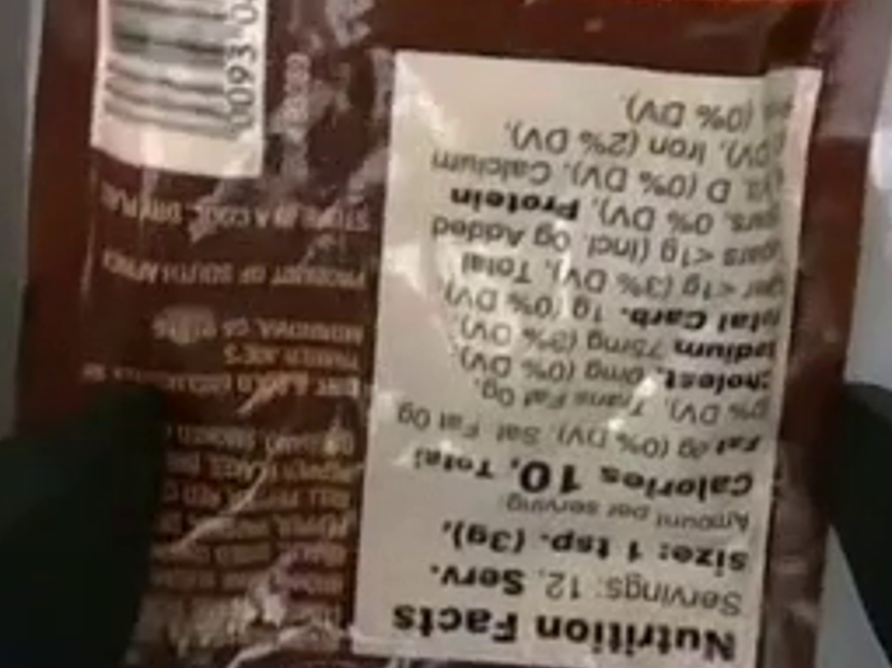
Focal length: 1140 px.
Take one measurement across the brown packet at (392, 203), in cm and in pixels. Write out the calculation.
Actual span: about 7.1 cm
Opposite edges: (34, 183), (858, 231)
Span in pixels = sqrt((858 - 34)^2 + (231 - 183)^2) = 825 px
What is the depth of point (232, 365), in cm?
9.6
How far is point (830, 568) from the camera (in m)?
0.10
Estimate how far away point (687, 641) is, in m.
0.10
